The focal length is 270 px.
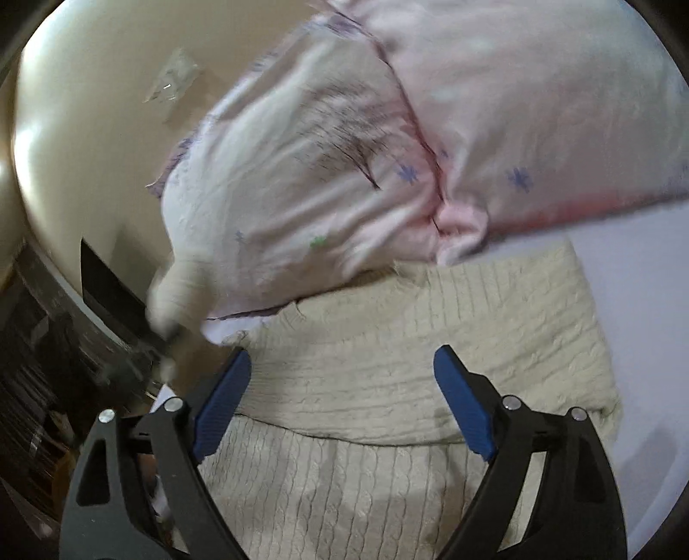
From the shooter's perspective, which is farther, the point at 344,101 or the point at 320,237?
the point at 320,237

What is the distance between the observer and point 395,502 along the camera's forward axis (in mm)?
141

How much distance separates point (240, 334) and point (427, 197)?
13.89 inches

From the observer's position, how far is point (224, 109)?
0.270m

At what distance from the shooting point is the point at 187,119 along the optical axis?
0.390m

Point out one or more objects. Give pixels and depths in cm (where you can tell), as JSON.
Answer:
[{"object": "pink pillows", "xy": [327, 172], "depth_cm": 27.5}, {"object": "cream cable-knit sweater", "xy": [400, 387]}, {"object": "lavender bed sheet", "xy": [637, 310]}]

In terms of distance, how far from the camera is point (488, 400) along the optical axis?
0.232 ft

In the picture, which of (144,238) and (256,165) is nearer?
(256,165)

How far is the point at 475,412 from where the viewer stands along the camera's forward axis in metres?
0.071

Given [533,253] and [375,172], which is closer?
[533,253]

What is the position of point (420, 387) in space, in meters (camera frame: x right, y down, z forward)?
(0.063, 0.086, 0.200)

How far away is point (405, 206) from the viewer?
28.2 centimetres

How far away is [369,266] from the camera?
1.025ft

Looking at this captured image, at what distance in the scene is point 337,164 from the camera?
10.59 inches

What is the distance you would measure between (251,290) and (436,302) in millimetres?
276

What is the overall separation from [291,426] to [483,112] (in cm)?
35.4

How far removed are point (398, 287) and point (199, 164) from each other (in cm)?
32.8

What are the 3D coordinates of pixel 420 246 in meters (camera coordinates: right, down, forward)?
(0.085, -0.041, 0.288)
